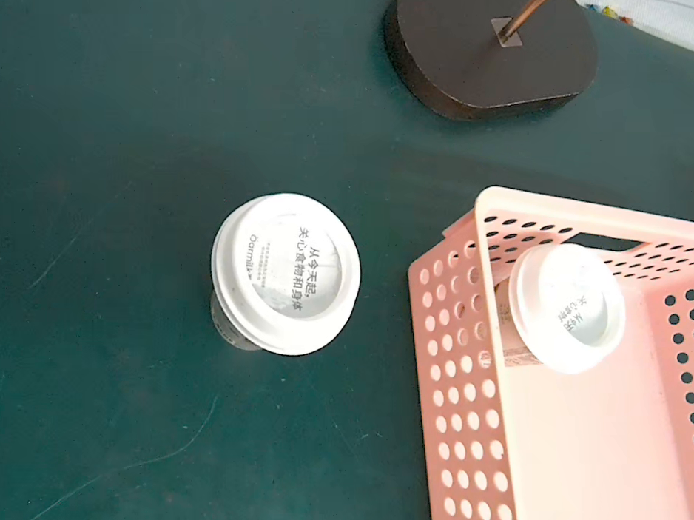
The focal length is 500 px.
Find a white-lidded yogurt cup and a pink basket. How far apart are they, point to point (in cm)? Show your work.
White-lidded yogurt cup: pixel (283, 251), depth ≈ 23.8 cm
Pink basket: pixel (632, 479), depth ≈ 36.7 cm
Difference in the image plane ≈ 29.3 cm
Depth difference = 36.7 − 23.8 = 12.9 cm
Distance = √(difference in the image plane² + depth difference²) = √(29.3² + 12.9²) = 32.0 cm
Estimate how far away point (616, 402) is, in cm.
37.9
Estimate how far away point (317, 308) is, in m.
0.234
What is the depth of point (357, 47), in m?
0.373
